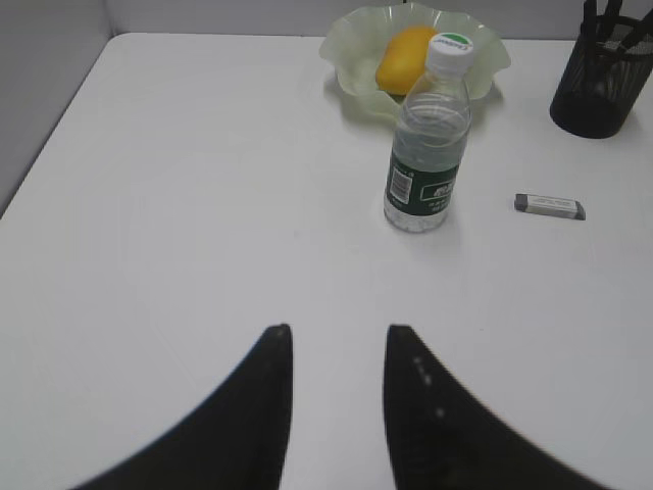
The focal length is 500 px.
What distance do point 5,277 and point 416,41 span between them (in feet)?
1.563

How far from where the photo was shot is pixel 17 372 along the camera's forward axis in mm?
365

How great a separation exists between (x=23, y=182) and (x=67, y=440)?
27.4cm

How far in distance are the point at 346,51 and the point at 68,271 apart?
38.6 centimetres

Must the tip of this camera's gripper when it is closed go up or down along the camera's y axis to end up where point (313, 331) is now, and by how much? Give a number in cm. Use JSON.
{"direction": "down", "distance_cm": 4.6}

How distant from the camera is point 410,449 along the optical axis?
3.53 inches

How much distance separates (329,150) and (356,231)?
11.6 cm

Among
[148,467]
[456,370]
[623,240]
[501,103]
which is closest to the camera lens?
[148,467]

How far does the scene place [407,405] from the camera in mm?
91

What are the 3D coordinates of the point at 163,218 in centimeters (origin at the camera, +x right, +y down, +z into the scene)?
(-15.0, -0.8, 46.6)

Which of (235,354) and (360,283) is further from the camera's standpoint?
(360,283)

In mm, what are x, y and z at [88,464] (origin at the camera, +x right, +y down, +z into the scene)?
(-152, 152, 324)

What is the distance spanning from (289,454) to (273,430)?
0.264m

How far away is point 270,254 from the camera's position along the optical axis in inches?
17.29

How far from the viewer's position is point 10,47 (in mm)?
467

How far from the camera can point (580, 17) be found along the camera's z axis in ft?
2.197

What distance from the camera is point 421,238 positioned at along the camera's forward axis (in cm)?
45.4

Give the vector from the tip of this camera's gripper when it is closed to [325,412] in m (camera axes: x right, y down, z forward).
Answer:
(-0.003, 0.093, 0.228)

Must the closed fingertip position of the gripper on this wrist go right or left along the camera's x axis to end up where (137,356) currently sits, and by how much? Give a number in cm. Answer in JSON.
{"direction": "left", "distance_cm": 14.3}

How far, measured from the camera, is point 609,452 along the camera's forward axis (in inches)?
13.12

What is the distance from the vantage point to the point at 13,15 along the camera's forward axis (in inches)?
18.42

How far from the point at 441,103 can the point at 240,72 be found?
337mm

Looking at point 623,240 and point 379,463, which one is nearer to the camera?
point 379,463

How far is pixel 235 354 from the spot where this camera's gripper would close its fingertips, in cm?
27.2

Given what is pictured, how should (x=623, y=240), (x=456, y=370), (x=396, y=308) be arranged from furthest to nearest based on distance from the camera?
1. (x=623, y=240)
2. (x=396, y=308)
3. (x=456, y=370)

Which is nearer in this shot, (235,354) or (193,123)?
(235,354)

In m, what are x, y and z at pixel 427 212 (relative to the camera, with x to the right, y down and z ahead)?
(0.088, -0.012, 0.437)
